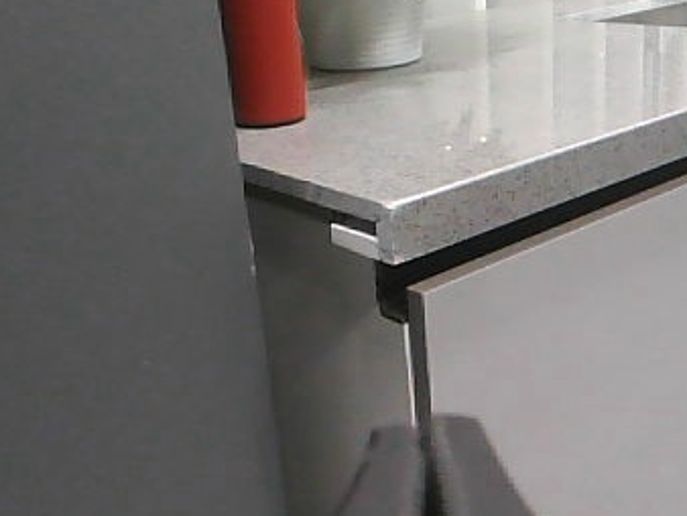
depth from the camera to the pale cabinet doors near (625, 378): 0.85 meters
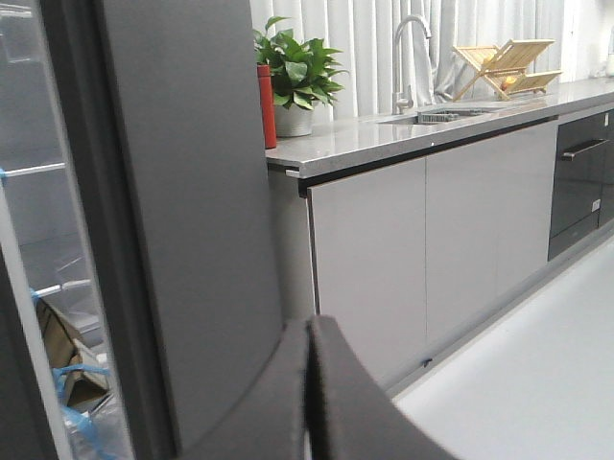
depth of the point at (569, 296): 2.22 meters
